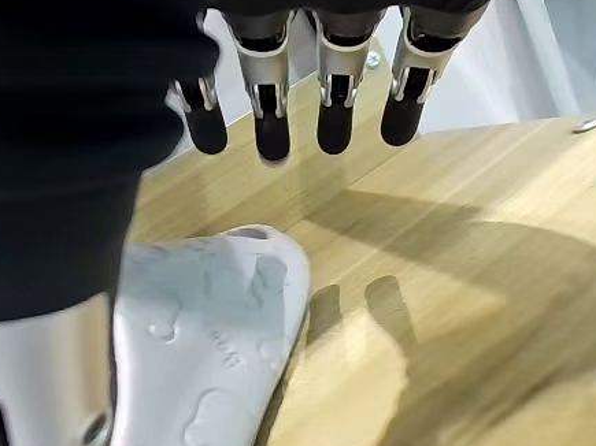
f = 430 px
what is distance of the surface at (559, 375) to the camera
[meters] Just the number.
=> 0.100
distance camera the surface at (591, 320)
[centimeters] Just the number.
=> 10.9
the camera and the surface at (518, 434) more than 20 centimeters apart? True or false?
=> false
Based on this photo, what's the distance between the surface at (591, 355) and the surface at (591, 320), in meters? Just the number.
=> 0.012
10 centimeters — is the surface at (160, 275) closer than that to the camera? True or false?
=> false
